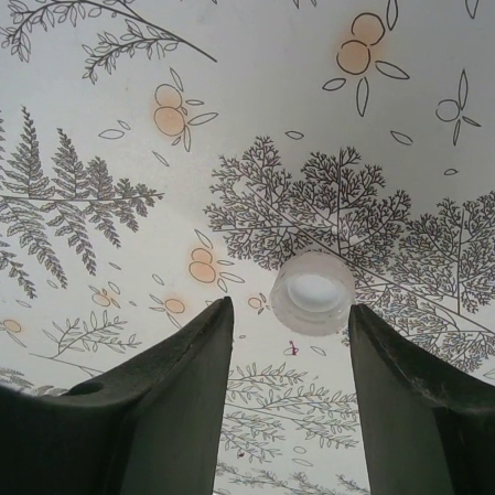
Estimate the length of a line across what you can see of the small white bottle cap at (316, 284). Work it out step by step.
Actual size: about 3.3 cm
Edge pixels: (301, 332), (326, 253)
Size in the image = sqrt((326 - 301)^2 + (332 - 253)^2) = 83 px
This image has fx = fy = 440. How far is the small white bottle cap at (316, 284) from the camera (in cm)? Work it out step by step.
Depth = focal length * actual size / size in the image = 440 * 3.3 / 83 = 17.5 cm
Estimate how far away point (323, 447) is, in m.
0.23
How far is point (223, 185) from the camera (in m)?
0.15
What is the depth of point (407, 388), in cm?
7.5
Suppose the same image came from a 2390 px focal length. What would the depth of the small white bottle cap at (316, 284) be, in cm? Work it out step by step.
Depth = focal length * actual size / size in the image = 2390 * 3.3 / 83 = 95.0 cm
